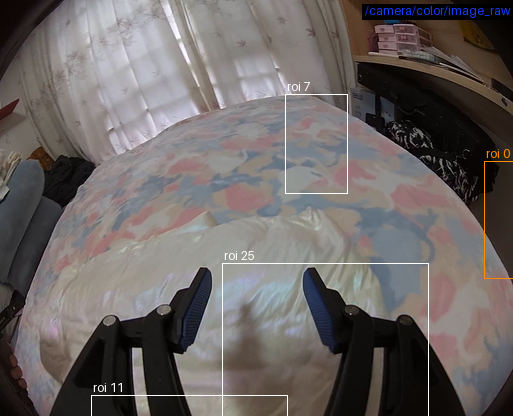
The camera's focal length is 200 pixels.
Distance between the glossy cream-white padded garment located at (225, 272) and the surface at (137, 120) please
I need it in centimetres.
134.4 cm

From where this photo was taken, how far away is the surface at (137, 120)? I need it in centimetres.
102.5 cm

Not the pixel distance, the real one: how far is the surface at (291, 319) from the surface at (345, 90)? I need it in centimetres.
122.9 cm

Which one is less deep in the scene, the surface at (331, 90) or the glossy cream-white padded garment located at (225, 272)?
The glossy cream-white padded garment located at (225, 272)

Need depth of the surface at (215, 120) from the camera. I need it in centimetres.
85.3 cm

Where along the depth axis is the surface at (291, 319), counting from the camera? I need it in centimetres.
16.9 cm

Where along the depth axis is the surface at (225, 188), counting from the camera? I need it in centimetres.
43.7 cm

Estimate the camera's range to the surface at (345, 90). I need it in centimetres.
89.0 cm

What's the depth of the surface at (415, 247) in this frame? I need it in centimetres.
22.2 cm

